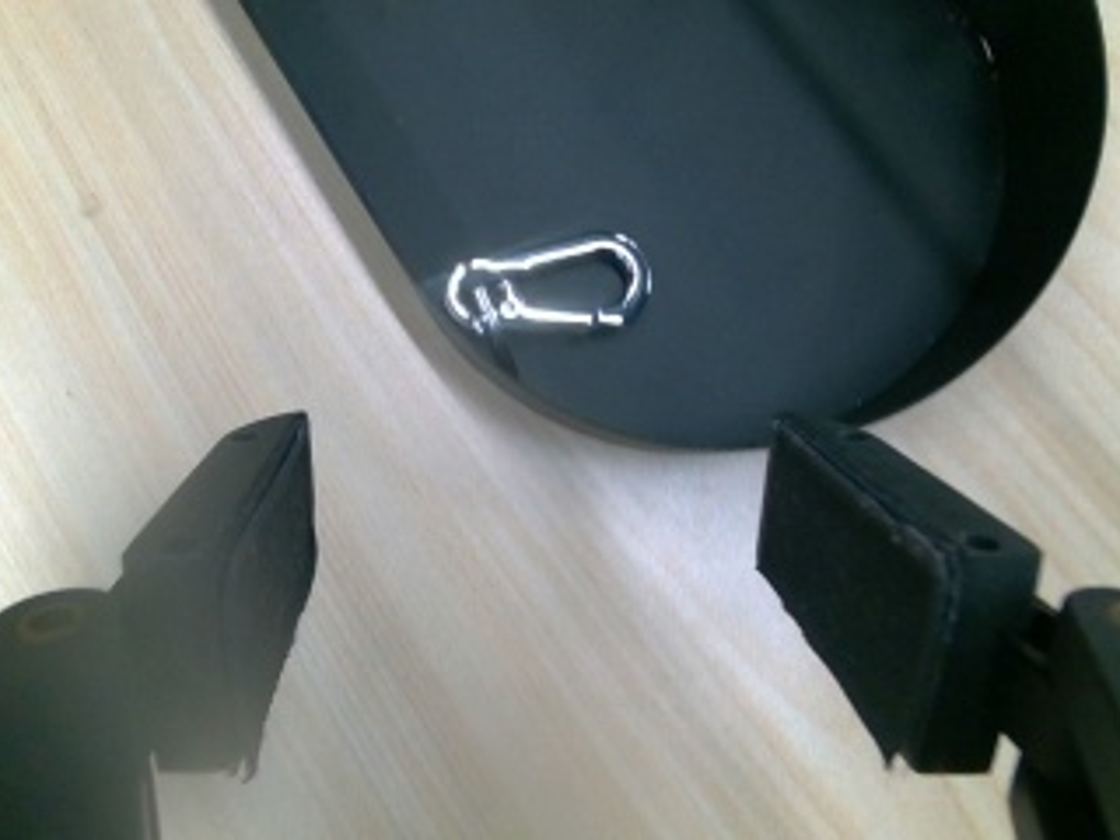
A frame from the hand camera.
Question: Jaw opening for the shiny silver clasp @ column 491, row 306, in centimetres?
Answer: That'd be about 2.0 centimetres.

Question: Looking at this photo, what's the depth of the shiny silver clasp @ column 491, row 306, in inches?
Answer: Roughly 7.2 inches.

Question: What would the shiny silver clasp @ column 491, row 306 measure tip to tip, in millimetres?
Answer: That's around 49 millimetres.

